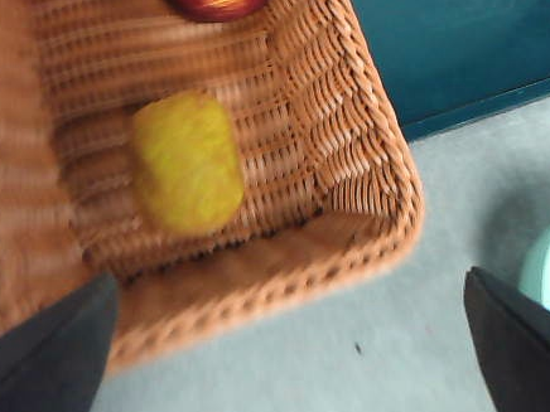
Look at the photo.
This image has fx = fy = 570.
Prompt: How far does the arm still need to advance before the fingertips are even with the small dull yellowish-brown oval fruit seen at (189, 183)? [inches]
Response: 5.4 in

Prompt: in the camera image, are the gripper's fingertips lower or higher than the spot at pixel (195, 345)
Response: Higher

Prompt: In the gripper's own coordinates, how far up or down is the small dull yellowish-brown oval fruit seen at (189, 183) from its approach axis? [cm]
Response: Down by 3.6 cm

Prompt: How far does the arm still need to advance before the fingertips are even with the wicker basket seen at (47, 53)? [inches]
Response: 8.1 in

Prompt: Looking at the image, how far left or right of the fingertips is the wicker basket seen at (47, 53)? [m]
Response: Left by 0.134 m

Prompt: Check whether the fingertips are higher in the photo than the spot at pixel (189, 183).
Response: No

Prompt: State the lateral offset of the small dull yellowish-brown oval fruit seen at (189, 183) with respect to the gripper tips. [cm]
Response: Left by 4.9 cm

